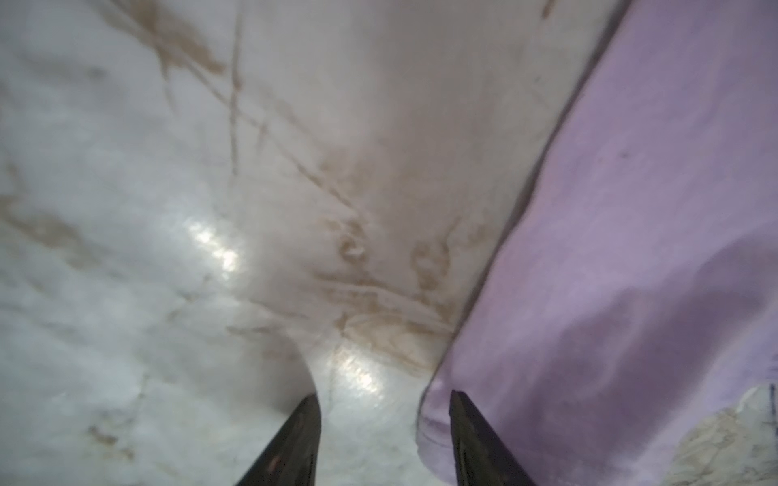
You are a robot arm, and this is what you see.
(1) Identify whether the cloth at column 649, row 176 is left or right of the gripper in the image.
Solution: right
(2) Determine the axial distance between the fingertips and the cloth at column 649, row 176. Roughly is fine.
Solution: 3cm
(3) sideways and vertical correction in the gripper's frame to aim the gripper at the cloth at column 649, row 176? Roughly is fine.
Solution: 9cm to the right, 7cm up
